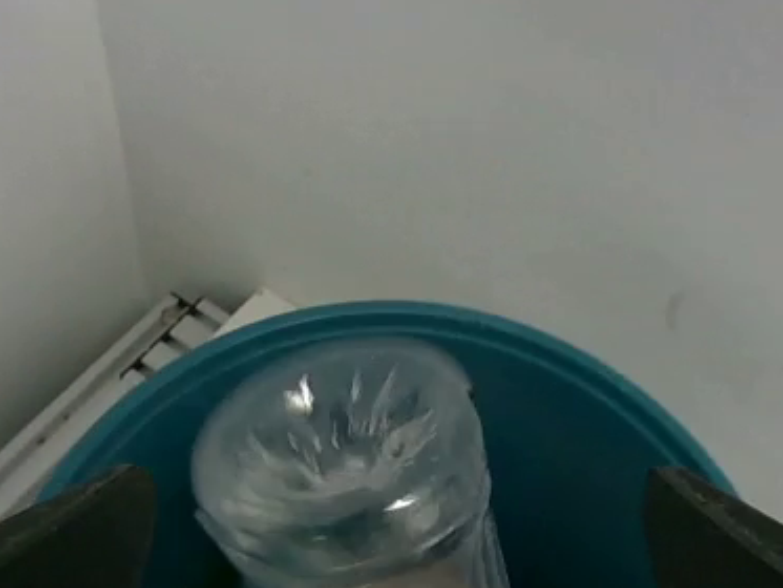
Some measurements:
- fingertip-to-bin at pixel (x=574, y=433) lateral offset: Right by 6 cm
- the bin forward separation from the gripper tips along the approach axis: 11 cm
